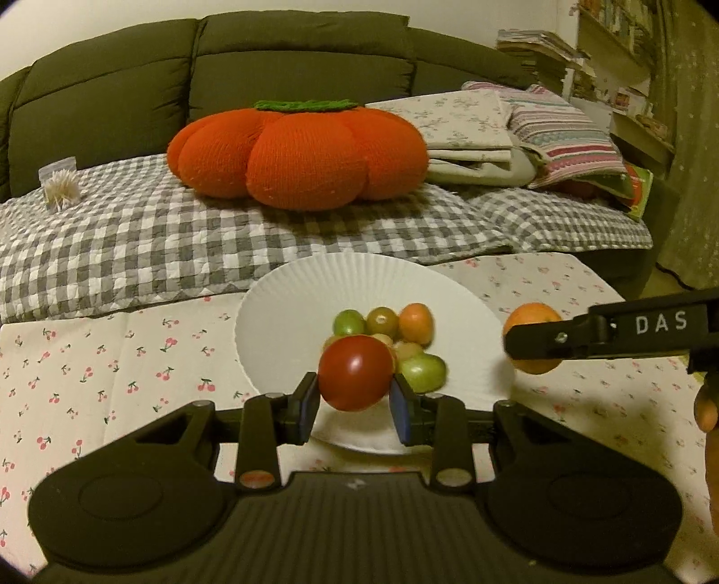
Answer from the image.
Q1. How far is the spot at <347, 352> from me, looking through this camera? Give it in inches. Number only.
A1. 5.7

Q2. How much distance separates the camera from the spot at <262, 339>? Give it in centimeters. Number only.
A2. 23.0

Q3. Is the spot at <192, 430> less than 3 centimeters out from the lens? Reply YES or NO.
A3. NO

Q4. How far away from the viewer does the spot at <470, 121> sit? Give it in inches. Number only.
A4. 22.0

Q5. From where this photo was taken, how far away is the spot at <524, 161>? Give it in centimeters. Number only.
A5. 54.2

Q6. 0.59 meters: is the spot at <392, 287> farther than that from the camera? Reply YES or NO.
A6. NO

